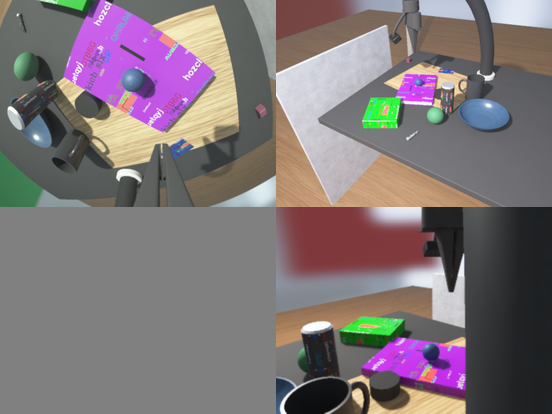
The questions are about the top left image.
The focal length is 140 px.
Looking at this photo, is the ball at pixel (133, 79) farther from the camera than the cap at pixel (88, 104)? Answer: No.
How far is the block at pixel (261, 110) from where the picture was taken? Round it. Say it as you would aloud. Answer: Nine inches.
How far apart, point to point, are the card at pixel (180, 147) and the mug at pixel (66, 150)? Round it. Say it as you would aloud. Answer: Twelve inches.
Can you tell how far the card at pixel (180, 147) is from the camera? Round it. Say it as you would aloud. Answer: Thirteen inches.
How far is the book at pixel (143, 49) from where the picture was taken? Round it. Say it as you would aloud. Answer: Eight inches.
